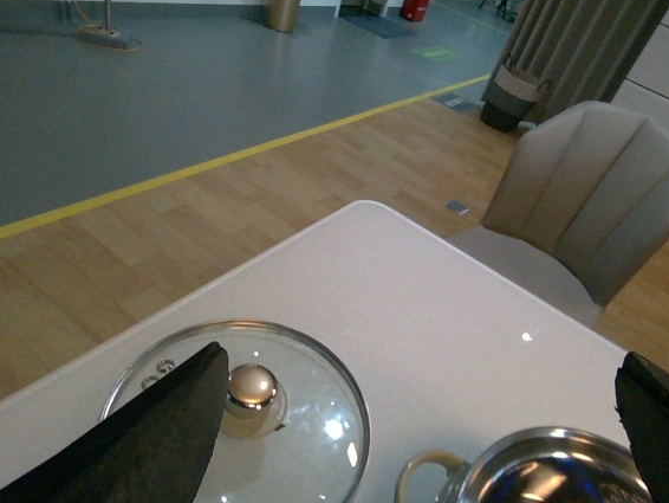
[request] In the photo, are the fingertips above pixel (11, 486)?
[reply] yes
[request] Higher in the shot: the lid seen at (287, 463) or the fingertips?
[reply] the fingertips
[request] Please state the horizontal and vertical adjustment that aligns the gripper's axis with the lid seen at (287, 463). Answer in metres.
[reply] 0.088 m left / 0.294 m down
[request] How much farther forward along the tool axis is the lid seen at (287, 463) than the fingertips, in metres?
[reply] 0.197 m
